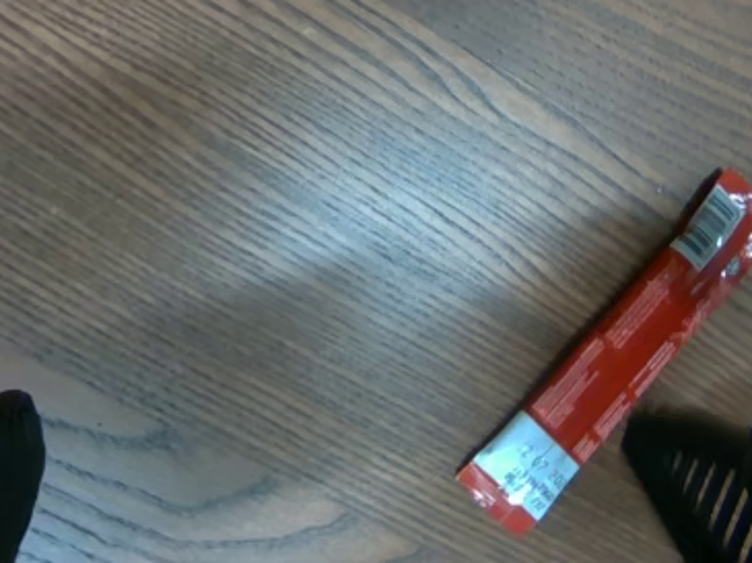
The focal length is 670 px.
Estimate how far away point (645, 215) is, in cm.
25.6
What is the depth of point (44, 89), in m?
0.210
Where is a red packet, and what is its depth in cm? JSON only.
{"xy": [518, 473], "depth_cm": 23.3}
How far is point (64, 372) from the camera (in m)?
0.209
